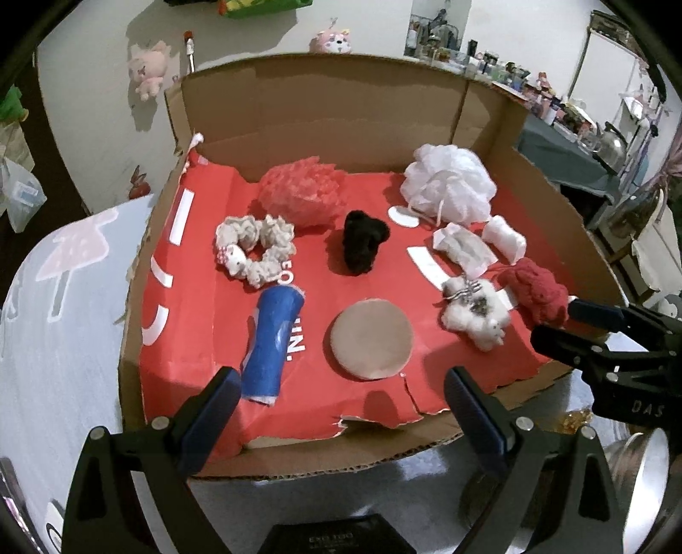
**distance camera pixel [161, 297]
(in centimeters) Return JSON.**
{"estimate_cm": 13.4}

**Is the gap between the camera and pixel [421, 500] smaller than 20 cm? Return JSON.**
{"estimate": true}

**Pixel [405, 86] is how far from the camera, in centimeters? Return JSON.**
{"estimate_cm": 18.8}

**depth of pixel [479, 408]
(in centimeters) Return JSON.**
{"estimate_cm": 7.4}

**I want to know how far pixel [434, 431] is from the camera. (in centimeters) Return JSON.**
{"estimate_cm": 11.4}

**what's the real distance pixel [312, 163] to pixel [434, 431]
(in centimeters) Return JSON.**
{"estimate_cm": 19.9}

